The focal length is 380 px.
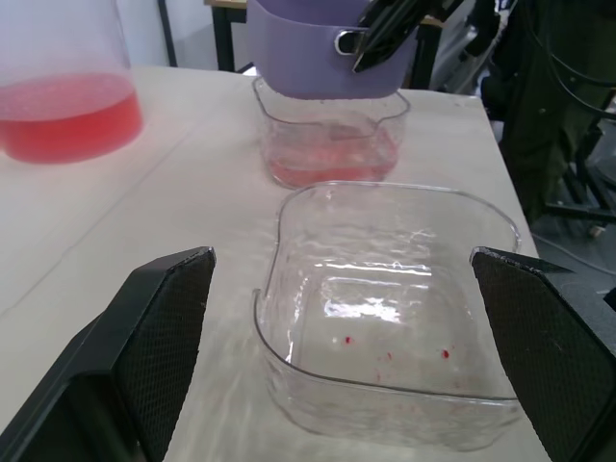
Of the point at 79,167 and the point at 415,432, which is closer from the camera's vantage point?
the point at 415,432

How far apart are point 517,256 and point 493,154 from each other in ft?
1.441

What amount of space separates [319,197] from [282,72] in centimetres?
12.2

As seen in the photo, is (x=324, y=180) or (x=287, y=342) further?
(x=324, y=180)

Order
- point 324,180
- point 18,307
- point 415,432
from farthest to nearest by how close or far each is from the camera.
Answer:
point 324,180
point 18,307
point 415,432

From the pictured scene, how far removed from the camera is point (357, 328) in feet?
0.848

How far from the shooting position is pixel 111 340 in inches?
2.31

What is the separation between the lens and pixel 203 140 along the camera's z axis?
0.473 meters

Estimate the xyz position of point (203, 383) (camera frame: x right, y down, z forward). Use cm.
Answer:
(-6.3, 8.9, 22.3)

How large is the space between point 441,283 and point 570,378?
0.781 feet

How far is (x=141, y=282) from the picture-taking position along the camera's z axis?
72 mm

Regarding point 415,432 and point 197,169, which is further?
point 197,169

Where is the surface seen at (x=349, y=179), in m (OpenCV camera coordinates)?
(0.041, -0.054, 0.390)

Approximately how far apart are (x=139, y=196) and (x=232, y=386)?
9.27 inches

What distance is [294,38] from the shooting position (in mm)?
296

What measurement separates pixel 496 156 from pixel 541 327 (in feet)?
1.487

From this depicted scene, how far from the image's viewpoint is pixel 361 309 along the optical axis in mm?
272

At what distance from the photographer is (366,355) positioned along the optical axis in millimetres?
243

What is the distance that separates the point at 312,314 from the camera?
0.267 m

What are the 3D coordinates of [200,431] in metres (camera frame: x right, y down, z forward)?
(-0.059, 0.108, 0.204)

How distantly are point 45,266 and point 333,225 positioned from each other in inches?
9.13

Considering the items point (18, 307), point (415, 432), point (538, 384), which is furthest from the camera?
point (18, 307)

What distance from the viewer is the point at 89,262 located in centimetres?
30.4
